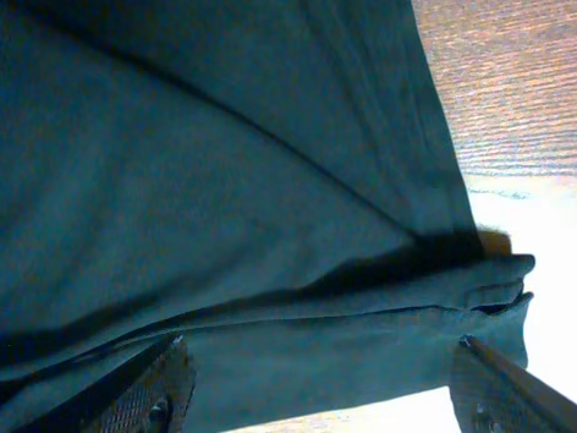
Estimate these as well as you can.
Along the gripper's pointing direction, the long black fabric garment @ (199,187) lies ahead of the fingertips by 15 cm.
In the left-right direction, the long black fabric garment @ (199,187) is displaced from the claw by 7 cm to the left.
